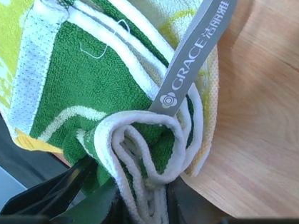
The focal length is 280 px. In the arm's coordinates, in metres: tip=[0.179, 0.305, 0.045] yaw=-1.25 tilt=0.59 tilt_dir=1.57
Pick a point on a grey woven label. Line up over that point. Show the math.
Grey woven label: at (198, 39)
Spot straight below the gripper: (173, 136)
Offset right in the picture: about 0.016 m
Offset up in the picture: about 0.070 m
Picture right, in the arm's axes = (cos(yaw), sin(yaw)) = (cos(-1.25), sin(-1.25)) = (0.315, -0.949)
Picture up, in the arm's axes = (-sin(yaw), cos(yaw)) = (0.949, 0.315)
Move = offset right * picture right + offset up * picture up = 0.016 * (0.315, -0.949) + 0.070 * (0.949, 0.315) = (0.071, 0.007) m
New position = tip + move = (0.179, 0.305) + (0.071, 0.007) = (0.250, 0.312) m
Length of the move = sqrt(0.071^2 + 0.007^2) = 0.071 m
Already lined up (within 0.02 m)? 0.071 >= 0.02, so no
